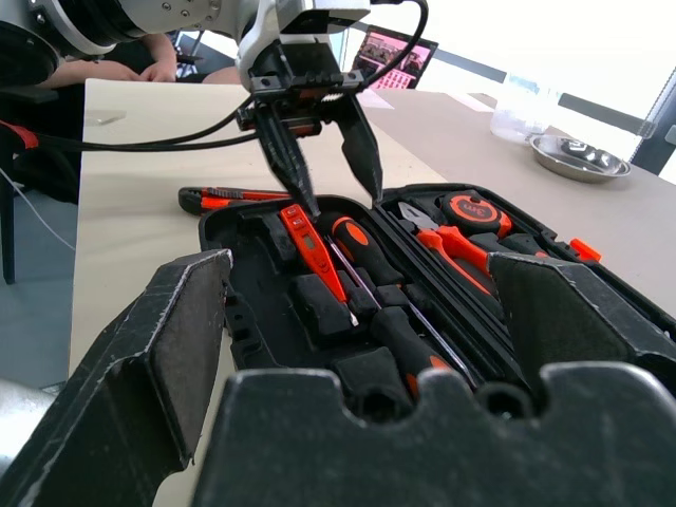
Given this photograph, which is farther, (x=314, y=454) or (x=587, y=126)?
(x=587, y=126)

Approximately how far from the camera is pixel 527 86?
25.43 inches

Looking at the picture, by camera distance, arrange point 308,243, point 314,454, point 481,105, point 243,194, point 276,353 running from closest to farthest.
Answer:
point 314,454, point 276,353, point 308,243, point 243,194, point 481,105

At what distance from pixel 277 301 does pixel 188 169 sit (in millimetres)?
214

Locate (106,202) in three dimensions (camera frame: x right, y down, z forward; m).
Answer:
(-0.194, -0.040, 0.353)

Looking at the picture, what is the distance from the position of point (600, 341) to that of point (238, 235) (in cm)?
29.4

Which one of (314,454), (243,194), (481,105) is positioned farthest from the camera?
(481,105)

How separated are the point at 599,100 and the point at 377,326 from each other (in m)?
0.92

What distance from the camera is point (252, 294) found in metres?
0.28

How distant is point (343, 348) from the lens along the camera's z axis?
9.94 inches

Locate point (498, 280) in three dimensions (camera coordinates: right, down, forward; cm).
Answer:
(3.9, 0.7, 9.9)

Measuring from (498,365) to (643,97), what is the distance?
880mm

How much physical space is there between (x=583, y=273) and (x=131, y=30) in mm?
319

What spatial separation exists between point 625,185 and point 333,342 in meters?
0.58

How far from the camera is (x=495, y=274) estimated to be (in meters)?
0.10

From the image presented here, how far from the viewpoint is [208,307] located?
8.5 cm

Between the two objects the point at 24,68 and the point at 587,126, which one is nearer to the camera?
the point at 24,68

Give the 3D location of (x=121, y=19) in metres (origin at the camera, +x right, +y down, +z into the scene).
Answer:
(-0.141, -0.153, 0.275)

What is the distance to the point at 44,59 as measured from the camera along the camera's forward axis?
0.933ft

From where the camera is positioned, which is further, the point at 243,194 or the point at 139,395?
the point at 243,194

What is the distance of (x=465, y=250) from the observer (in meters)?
0.33

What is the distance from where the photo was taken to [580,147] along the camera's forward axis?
652 mm

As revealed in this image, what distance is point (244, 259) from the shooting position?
31.3 centimetres
